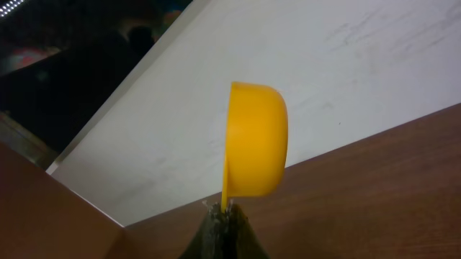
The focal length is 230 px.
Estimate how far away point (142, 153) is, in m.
0.670
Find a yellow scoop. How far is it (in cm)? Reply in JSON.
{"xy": [256, 134], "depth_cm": 9.4}
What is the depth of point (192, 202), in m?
0.734
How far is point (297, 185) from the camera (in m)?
0.474
